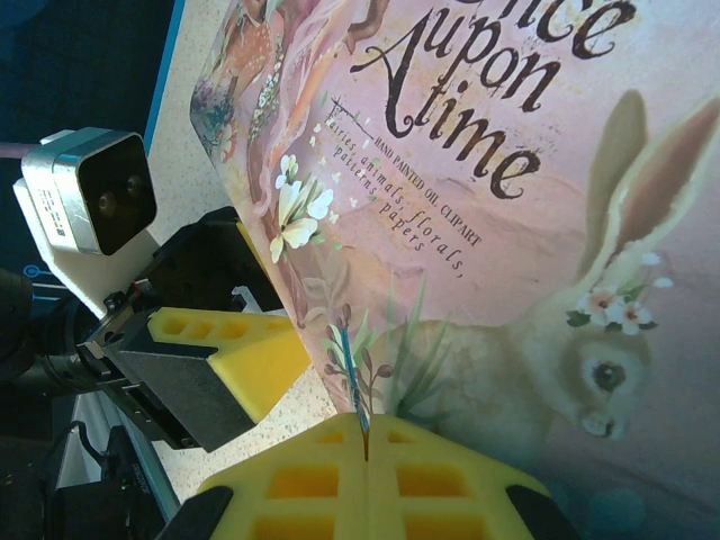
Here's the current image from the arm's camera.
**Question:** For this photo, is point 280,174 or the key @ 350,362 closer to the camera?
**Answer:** The key @ 350,362.

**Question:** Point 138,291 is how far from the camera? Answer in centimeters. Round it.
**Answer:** ~20 centimeters.

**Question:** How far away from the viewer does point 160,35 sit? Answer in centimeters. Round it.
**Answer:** ~60 centimeters.

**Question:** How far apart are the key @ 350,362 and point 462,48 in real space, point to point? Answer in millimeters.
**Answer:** ~80 millimeters.

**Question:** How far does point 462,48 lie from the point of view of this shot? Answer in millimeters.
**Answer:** ~100 millimeters.

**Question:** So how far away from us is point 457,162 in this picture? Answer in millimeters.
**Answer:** ~97 millimeters.

